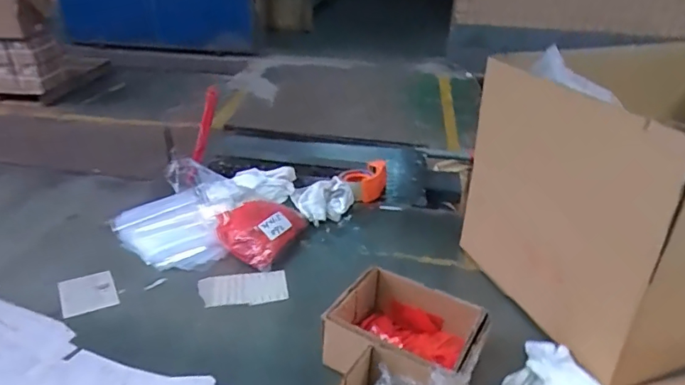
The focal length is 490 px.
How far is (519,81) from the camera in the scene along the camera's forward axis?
790 millimetres

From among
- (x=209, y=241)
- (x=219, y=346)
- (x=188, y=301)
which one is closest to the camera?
(x=219, y=346)

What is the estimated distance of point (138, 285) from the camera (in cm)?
86.7

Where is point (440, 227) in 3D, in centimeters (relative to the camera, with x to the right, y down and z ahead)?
(20.0, 7.1, 100.0)

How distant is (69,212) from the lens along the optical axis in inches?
47.31

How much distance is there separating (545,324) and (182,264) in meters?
0.652

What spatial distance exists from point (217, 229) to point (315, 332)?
0.986ft

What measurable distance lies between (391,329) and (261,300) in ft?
0.780

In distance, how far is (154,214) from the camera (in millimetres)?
1034

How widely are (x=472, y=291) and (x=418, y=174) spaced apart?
0.486 m

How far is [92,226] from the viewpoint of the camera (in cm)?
101.5

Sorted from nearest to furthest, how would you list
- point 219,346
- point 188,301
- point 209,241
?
point 219,346 < point 188,301 < point 209,241

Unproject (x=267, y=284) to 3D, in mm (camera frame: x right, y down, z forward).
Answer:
(-137, 168, 898)

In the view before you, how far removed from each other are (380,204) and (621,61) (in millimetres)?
589

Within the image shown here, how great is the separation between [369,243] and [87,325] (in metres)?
0.518

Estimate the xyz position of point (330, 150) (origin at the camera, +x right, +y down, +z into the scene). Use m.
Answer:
(-0.034, -0.121, 1.434)

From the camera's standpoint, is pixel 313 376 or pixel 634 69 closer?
pixel 313 376

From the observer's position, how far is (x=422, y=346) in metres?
0.718

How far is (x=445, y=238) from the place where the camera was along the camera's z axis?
0.987m

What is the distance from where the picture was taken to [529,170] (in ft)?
2.712

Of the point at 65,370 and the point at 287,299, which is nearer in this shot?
the point at 65,370

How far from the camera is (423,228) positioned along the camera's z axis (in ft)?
3.306

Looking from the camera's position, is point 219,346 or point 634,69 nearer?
point 219,346
